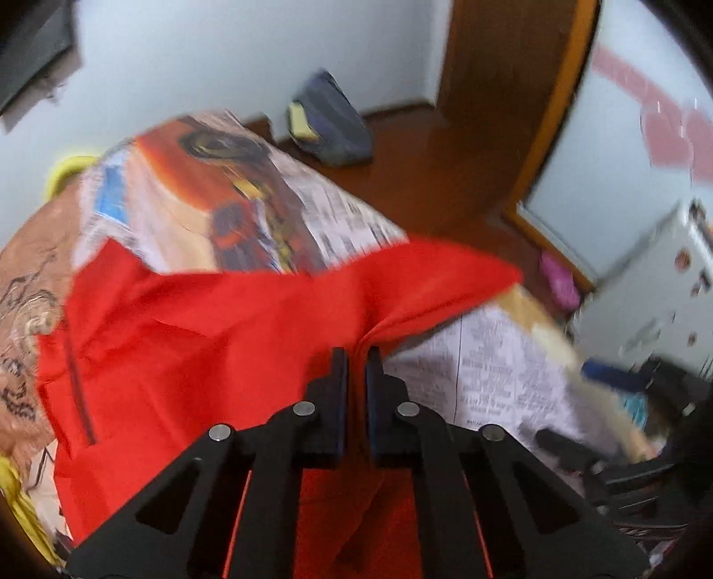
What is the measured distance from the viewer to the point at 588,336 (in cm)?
65.8

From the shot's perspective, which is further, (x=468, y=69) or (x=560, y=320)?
(x=468, y=69)

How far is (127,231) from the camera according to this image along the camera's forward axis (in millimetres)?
229

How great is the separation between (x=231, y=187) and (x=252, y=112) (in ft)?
3.151

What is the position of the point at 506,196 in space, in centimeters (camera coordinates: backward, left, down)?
(-115.1, -73.4, -44.4)

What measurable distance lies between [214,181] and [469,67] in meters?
1.684

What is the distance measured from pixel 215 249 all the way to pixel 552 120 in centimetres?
97.9

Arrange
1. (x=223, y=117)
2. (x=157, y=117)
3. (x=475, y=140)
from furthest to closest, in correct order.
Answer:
(x=475, y=140) → (x=157, y=117) → (x=223, y=117)

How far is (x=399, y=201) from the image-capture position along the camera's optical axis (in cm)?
106.3

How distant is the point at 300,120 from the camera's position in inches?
40.28

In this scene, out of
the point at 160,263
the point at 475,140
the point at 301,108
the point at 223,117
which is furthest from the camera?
the point at 475,140

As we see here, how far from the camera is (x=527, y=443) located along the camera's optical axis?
145 millimetres

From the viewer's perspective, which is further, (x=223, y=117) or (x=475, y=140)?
(x=475, y=140)

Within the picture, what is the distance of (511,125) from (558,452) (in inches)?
65.90

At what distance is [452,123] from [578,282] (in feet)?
4.294

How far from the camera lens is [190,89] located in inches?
27.51

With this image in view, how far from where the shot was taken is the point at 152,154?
0.987 ft

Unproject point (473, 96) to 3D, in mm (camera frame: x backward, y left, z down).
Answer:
(-1270, -721, -1170)

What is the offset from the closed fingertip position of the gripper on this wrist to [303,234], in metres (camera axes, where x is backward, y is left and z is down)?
(-0.171, 0.060, -0.095)

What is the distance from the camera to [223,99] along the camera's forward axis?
83.7 centimetres

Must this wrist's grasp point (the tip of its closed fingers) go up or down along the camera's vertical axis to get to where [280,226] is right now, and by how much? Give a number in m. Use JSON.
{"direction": "up", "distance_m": 0.105}

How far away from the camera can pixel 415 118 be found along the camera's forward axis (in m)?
1.574

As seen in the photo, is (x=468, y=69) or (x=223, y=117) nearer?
(x=223, y=117)

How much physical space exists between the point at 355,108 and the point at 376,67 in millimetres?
284

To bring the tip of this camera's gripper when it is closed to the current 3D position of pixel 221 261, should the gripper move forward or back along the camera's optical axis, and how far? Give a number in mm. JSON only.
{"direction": "forward", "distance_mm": 139}

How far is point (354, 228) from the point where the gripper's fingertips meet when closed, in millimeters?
203

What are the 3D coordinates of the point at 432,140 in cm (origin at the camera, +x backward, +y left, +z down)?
(-140.3, -44.2, -85.7)
